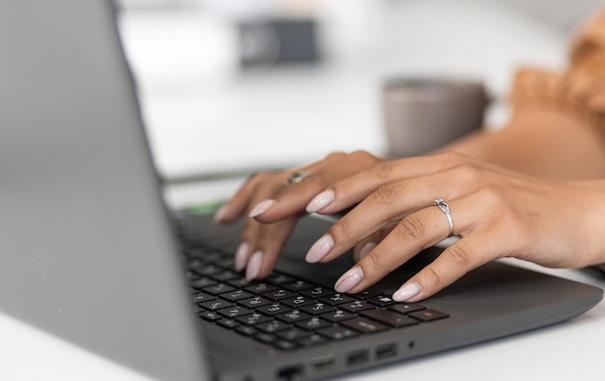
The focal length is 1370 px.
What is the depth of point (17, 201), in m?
0.623
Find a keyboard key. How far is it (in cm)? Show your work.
Pixel: (389, 317)
Endpoints: (361, 311), (417, 323)
Apparent span = √((417 − 361)² + (323 − 311)²) = 57 px
Actual span ≈ 2.6 cm
Depth = focal length × actual span / apparent span = 1370 × 2.6 / 57 = 62.5 cm
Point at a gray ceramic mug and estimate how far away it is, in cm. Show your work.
Pixel: (430, 112)
Endpoints: (384, 125), (487, 97)
Apparent span = √((487 − 384)² + (125 − 97)²) = 107 px
Actual span ≈ 8.6 cm
Depth = focal length × actual span / apparent span = 1370 × 8.6 / 107 = 110.1 cm
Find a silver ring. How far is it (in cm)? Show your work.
Pixel: (446, 212)
Endpoints: (439, 198), (452, 233)
Apparent span = √((452 − 439)² + (233 − 198)²) = 37 px
Actual span ≈ 1.9 cm
Depth = focal length × actual span / apparent span = 1370 × 1.9 / 37 = 70.4 cm
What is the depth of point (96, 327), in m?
0.602
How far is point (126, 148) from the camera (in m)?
0.544
